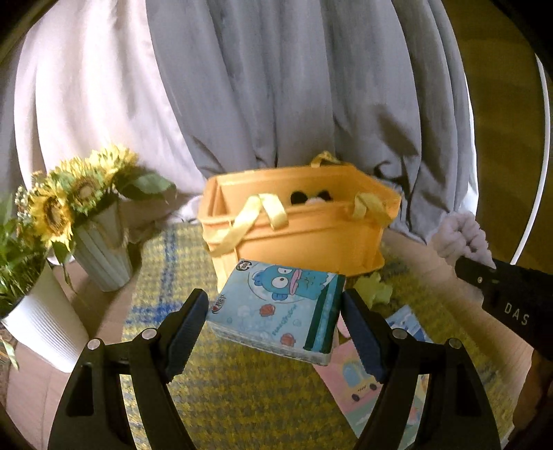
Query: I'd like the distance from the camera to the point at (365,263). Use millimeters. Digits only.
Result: 341
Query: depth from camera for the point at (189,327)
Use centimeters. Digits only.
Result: 8.1
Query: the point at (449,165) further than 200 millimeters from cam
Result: yes
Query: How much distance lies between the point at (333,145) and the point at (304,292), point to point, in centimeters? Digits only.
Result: 40.8
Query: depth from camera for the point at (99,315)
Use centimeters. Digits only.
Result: 27.4
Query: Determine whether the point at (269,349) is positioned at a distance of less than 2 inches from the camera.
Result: no
